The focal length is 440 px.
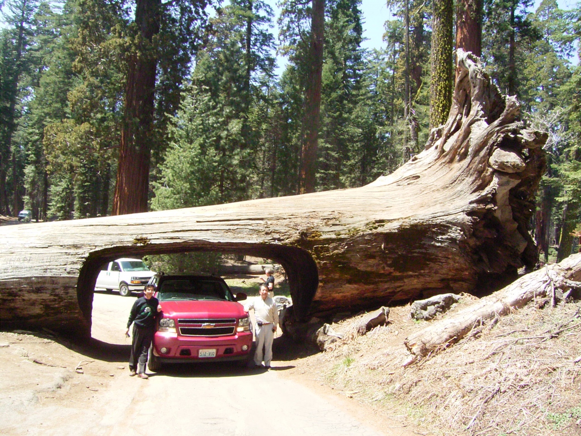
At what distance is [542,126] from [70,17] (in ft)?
118

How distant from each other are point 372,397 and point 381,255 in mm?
3537

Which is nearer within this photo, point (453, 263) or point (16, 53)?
point (453, 263)

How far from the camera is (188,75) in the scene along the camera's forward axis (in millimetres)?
20688

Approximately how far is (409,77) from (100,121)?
1760 centimetres

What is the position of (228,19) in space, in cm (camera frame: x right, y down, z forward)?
(-393, -1260, 2781)

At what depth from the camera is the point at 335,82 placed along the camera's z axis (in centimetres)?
3728

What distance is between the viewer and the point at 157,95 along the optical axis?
2053cm

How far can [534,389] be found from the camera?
4770 millimetres

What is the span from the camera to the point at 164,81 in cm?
1975

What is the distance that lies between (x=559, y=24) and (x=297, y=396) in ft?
62.2

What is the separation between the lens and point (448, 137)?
10055 mm

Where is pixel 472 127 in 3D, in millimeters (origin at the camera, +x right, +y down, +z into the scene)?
(3900, -1938, 9383)

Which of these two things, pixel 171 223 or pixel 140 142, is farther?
pixel 140 142

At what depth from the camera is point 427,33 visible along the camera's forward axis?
30.7 meters

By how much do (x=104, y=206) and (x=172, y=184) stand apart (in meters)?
22.5

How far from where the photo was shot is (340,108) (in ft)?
123

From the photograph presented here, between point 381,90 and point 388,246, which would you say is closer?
point 388,246

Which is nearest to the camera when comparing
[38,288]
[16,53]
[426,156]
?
[38,288]

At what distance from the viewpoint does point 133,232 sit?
8.71m

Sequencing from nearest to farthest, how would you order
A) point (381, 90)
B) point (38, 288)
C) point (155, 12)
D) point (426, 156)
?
point (38, 288) < point (426, 156) < point (155, 12) < point (381, 90)

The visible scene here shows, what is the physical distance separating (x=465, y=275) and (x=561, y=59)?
42329 mm

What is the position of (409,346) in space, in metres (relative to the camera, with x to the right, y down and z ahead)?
(1.79, 1.92, 6.57)
